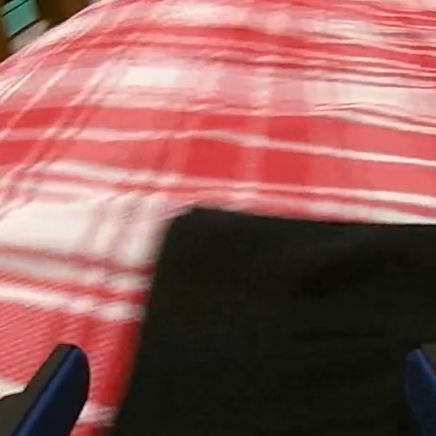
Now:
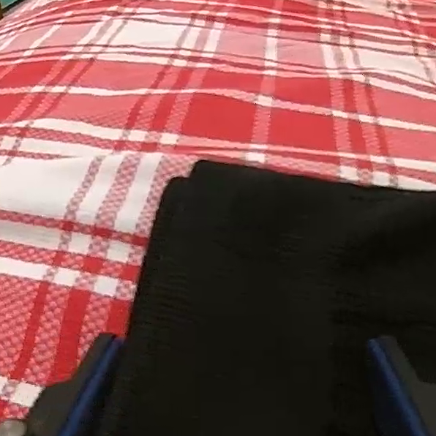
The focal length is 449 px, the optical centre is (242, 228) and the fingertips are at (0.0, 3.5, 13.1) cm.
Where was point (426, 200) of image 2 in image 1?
[395, 235]
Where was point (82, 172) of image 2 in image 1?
[93, 212]
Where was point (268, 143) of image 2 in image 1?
[261, 181]
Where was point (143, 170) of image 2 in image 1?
[148, 210]
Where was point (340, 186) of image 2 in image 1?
[325, 224]
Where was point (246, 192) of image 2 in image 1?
[238, 233]
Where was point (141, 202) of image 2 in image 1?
[147, 238]
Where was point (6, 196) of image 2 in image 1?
[27, 234]
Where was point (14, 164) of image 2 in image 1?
[32, 206]
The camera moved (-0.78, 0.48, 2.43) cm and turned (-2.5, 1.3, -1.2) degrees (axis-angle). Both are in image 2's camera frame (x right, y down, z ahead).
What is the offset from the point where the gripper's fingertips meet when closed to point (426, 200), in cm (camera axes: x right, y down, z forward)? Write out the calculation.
Same point in image 1: (395, 235)
Lens distortion: too large to triangulate
Depth by eye ≈ 13.8 cm
Right of the camera ≈ 6.0 cm
Down from the camera ≈ -0.9 cm
From the fingertips = (right, down, depth) - fingertips = (6.0, -0.9, 13.8) - (0.0, 3.5, 13.1) = (6.0, -4.4, 0.7) cm
Between the fingers? no
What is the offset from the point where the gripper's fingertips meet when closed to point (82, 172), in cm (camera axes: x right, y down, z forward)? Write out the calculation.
Same point in image 1: (93, 212)
Lens distortion: too large to triangulate
Depth by eye ≈ 16.1 cm
Right of the camera ≈ -6.1 cm
Down from the camera ≈ -2.1 cm
From the fingertips = (right, down, depth) - fingertips = (-6.1, -2.1, 16.1) - (0.0, 3.5, 13.1) = (-6.1, -5.6, 3.0) cm
Between the fingers? no
